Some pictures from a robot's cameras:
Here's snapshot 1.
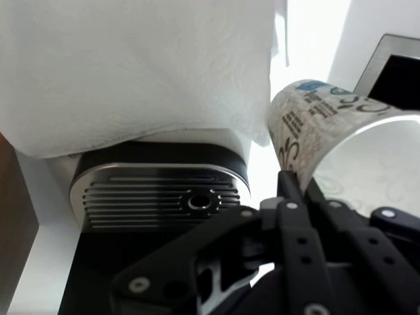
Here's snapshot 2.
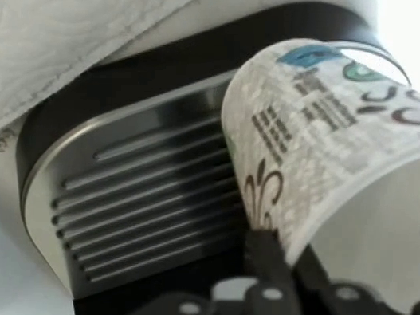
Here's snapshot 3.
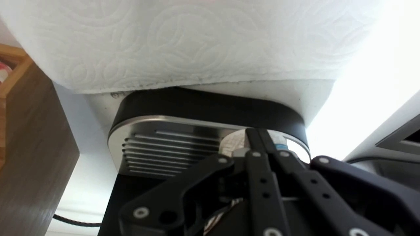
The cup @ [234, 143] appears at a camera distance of 18.5cm.
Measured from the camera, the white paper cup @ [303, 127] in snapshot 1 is 17.3cm away.
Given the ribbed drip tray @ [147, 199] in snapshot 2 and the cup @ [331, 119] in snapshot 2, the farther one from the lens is the ribbed drip tray.
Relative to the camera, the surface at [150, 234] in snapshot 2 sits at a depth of 30.2cm.
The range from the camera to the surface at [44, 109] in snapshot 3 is 21.8cm.
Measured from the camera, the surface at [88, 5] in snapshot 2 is 24.4cm away.
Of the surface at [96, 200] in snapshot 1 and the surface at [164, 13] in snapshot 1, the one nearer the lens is the surface at [164, 13] in snapshot 1.
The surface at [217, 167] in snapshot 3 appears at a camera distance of 11.4cm.
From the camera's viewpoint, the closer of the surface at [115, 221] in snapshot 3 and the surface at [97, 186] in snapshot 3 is the surface at [115, 221] in snapshot 3.
